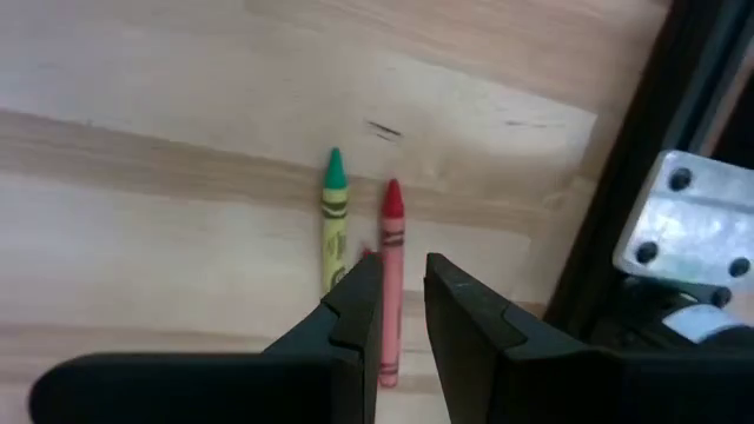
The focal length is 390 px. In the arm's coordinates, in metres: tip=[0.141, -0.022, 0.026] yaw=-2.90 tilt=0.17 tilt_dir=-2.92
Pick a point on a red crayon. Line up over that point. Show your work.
Red crayon: at (394, 218)
Spot straight below the gripper: (384, 224)
Error right in the picture ≈ 0.003 m
Error up in the picture ≈ 0.002 m
Picture right, in the arm's axes = (cos(yaw), sin(yaw)) = (cos(-2.90), sin(-2.90)) = (-0.971, -0.239)
Picture up, in the arm's axes = (-sin(yaw), cos(yaw)) = (0.239, -0.971)
Move = error right * picture right + error up * picture up = 0.003 * (-0.971, -0.239) + 0.002 * (0.239, -0.971) = (-0.002, -0.003) m
Goal = tip + move = (0.141, -0.022) + (-0.002, -0.003) = (0.139, -0.025) m
Distance to move = sqrt((-0.002)^2 + (-0.003)^2) = 0.004 m
Lined up to begin with (within 0.02 m)? 0.004 < 0.02, so yes
